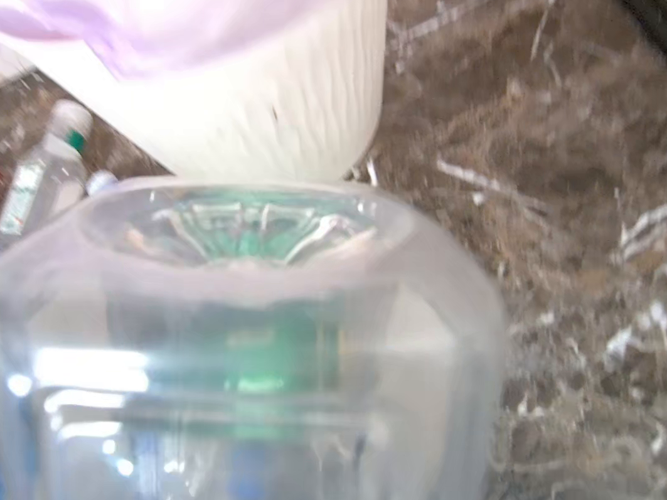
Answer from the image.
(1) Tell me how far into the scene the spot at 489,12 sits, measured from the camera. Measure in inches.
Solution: About 16in.
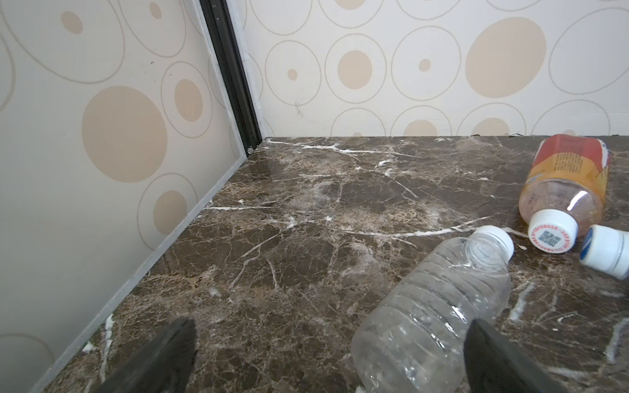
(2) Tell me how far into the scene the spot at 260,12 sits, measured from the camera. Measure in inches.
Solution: About 17in.
